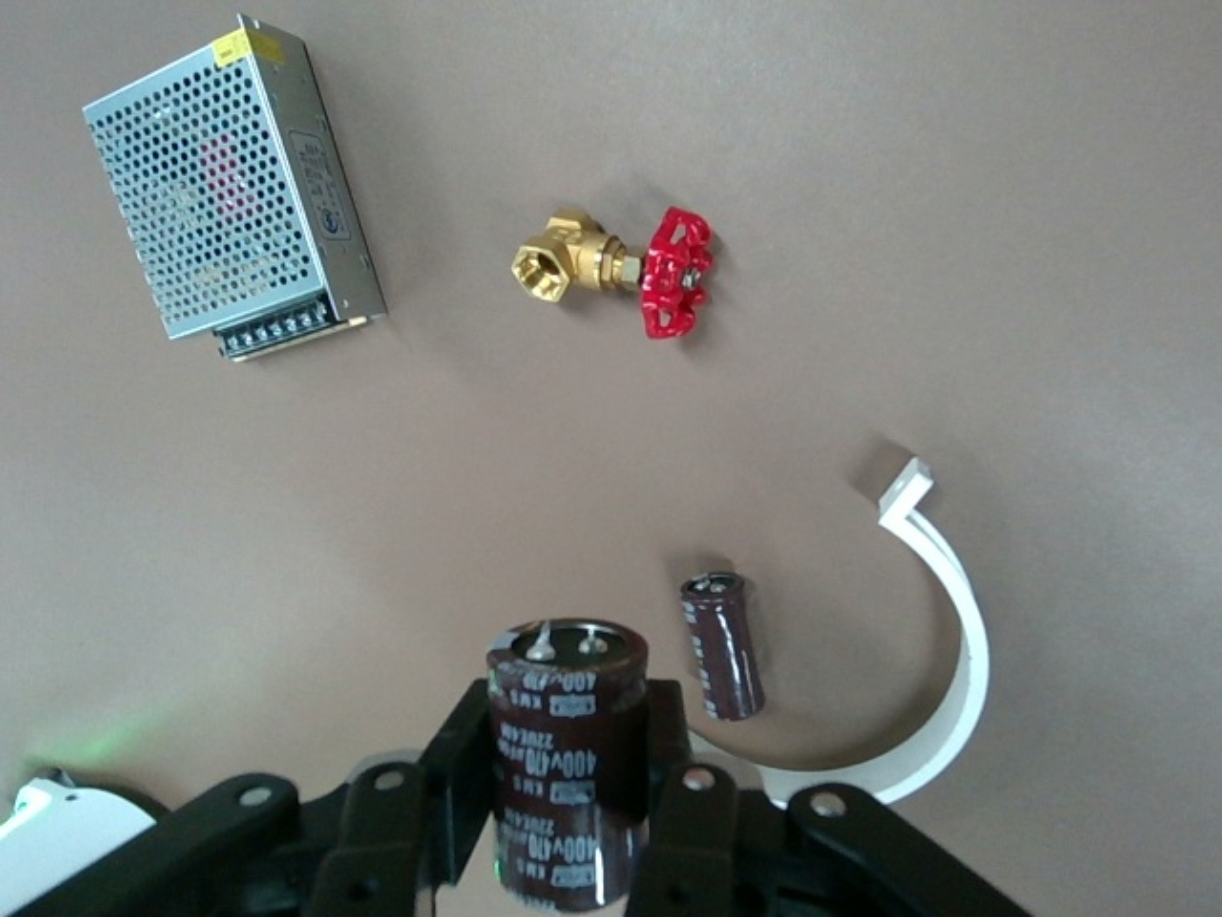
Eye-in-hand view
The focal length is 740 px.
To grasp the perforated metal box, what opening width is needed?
10.8 cm.
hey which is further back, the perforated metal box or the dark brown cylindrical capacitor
The perforated metal box.
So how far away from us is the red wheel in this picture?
27.5 cm.
